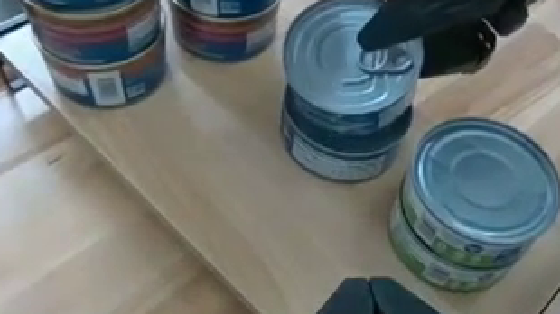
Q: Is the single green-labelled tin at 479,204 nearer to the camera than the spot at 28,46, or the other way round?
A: The single green-labelled tin at 479,204
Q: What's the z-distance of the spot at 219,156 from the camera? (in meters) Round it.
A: 0.40 m
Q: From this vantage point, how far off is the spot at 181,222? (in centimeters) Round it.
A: 36 cm
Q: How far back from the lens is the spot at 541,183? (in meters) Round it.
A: 0.32 m
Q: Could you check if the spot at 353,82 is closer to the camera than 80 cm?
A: Yep
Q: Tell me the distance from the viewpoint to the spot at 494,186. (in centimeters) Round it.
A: 32 cm
